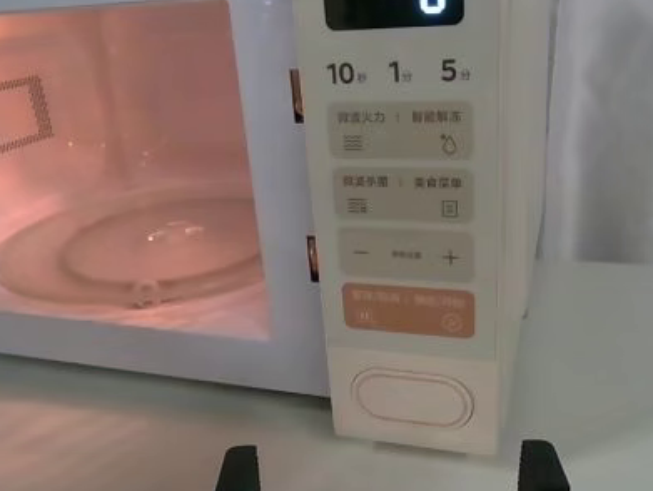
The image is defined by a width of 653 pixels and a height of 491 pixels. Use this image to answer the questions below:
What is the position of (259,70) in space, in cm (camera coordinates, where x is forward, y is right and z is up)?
(26.9, -2.7, 7.1)

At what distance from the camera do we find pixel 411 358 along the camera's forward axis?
0.30 m

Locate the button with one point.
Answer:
(411,399)

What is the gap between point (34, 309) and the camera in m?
0.41

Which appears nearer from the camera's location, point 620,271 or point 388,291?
point 388,291

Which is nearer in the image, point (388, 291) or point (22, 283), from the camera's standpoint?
point (388, 291)

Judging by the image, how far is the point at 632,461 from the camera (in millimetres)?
312

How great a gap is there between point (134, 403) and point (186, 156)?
311 millimetres

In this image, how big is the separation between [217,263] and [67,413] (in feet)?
0.43

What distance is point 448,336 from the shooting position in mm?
285

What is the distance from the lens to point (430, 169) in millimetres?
260

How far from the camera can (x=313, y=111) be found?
26.7cm

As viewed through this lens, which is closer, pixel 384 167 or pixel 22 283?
pixel 384 167

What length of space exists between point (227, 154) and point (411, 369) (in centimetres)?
38.7

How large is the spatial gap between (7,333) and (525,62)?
0.34 metres

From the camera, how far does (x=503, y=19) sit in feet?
0.76

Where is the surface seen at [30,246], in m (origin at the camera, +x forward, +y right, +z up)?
(0.504, -0.222, -0.001)

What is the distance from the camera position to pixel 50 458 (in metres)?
0.35
